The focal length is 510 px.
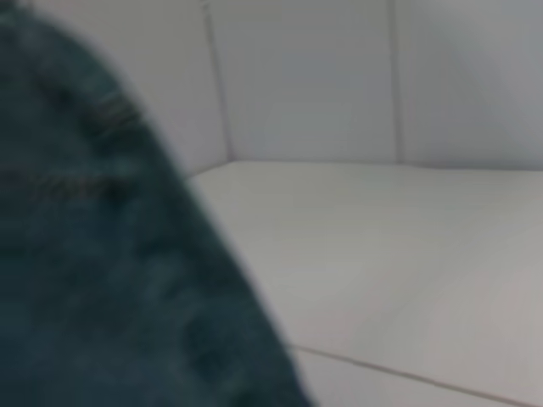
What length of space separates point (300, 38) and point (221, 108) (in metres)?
0.233

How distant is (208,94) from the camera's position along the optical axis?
41.10 inches

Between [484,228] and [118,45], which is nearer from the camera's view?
[484,228]

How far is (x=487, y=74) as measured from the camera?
2.580 ft

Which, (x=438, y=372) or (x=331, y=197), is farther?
(x=331, y=197)

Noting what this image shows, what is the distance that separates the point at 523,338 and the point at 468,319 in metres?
0.046

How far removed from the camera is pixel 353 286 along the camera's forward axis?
0.526 metres

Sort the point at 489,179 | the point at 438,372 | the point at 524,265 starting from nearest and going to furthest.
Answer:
the point at 438,372, the point at 524,265, the point at 489,179

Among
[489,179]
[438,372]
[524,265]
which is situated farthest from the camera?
[489,179]

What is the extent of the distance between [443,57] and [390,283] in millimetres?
447

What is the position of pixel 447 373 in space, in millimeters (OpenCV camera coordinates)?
(125, 124, 380)

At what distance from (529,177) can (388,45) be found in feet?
0.998

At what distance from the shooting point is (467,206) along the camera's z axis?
705 mm

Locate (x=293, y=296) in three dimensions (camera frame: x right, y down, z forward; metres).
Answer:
(0.016, 0.093, 0.523)

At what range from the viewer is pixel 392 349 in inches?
16.38

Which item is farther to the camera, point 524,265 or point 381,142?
point 381,142

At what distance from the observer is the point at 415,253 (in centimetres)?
58.4

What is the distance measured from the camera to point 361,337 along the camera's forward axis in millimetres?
439

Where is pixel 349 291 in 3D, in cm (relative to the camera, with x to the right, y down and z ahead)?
(7.3, 8.7, 51.7)

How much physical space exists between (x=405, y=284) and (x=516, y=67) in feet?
1.433

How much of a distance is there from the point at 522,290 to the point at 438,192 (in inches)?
12.23

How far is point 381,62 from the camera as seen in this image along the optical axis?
0.862 m

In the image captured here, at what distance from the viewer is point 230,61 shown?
101.1 centimetres
